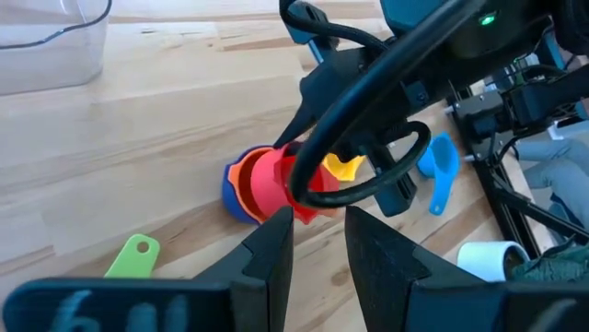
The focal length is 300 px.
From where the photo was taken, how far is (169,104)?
1.112 feet

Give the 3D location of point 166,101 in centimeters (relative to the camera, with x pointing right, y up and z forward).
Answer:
(-14.8, 7.6, 33.8)

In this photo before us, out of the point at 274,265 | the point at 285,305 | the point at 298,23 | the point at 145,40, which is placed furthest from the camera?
the point at 145,40

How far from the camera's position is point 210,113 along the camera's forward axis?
36.1cm

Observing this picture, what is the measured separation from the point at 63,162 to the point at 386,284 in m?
0.319

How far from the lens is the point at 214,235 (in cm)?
33.0

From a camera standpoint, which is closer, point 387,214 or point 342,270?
point 387,214

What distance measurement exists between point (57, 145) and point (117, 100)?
70mm

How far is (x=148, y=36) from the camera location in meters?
0.344

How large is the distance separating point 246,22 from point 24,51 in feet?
0.820

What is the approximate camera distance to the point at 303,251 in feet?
1.243

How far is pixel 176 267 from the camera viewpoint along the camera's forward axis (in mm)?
303

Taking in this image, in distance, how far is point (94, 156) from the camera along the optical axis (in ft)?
0.955

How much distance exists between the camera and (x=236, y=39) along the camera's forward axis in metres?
0.404

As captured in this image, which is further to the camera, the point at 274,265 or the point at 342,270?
the point at 342,270

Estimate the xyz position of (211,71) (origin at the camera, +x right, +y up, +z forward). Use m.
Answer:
(-0.107, 0.122, 0.374)

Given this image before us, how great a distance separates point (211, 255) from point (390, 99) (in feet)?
0.807

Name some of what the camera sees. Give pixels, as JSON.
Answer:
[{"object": "clear basket", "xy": [51, 46]}]
